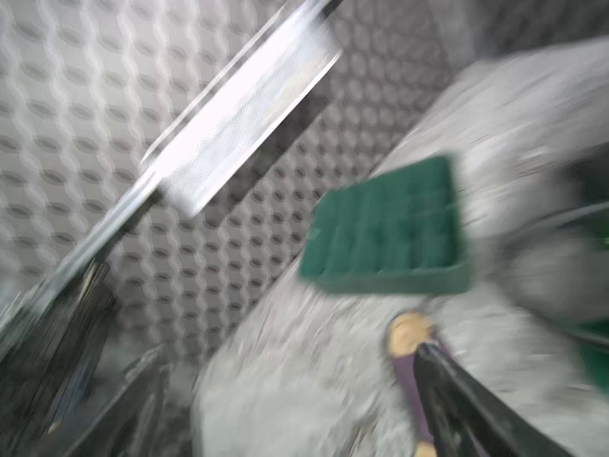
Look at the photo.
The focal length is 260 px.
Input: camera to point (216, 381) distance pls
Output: 63 cm
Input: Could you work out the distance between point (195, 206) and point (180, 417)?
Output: 50 cm
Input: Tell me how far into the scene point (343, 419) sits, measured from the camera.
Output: 41 cm
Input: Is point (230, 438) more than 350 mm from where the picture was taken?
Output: yes
